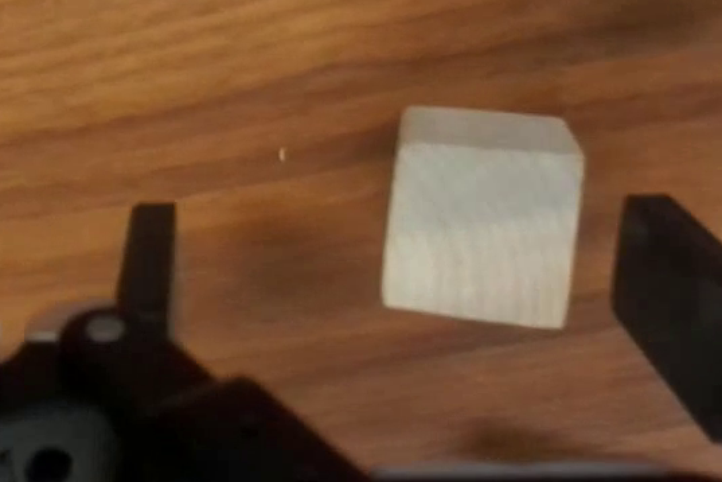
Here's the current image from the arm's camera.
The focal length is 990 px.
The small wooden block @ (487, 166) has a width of 0.030 meters.
